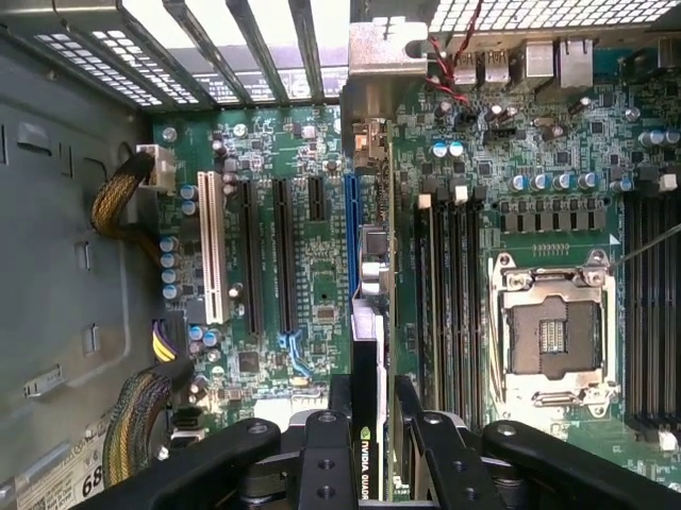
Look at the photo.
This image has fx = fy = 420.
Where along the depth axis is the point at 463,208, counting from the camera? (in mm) About 241 mm.
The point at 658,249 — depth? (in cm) About 24.4 cm.
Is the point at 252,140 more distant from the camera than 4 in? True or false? True.
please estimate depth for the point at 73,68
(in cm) About 17.6 cm.
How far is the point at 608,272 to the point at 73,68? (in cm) About 29.2 cm.
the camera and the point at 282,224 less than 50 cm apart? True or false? True.
